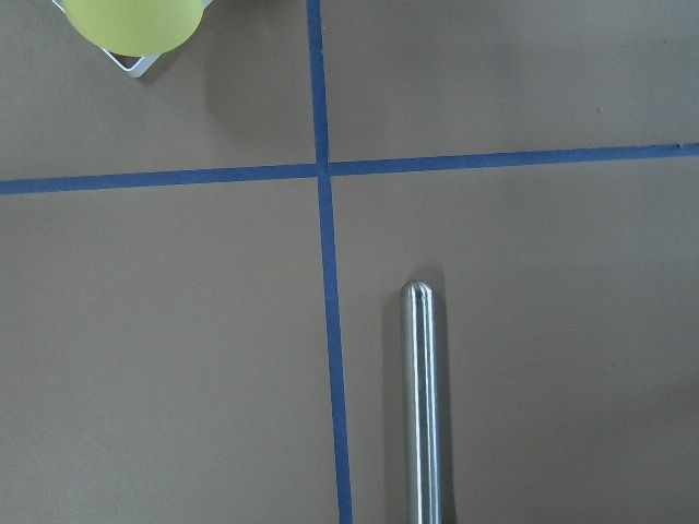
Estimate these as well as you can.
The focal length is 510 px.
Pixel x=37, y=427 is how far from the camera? 36.3 cm
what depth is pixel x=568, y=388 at 37.8 cm
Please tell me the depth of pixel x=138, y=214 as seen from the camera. 36.2 cm
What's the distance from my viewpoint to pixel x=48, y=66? 35.7 cm
